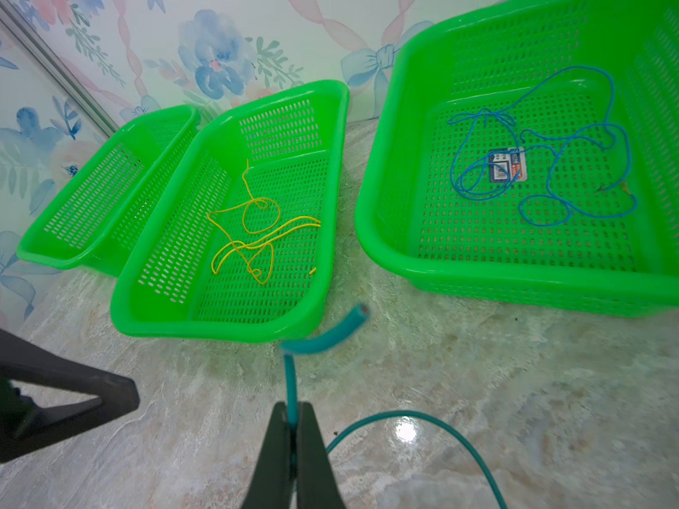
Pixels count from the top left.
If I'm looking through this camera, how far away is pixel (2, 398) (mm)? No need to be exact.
108 millimetres
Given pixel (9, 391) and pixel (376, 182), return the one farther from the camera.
pixel (376, 182)
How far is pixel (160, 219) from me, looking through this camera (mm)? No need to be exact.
361 millimetres
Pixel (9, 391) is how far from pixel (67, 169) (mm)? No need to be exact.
732 millimetres
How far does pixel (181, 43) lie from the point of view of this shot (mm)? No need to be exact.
489 millimetres
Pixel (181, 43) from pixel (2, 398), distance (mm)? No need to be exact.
588 millimetres
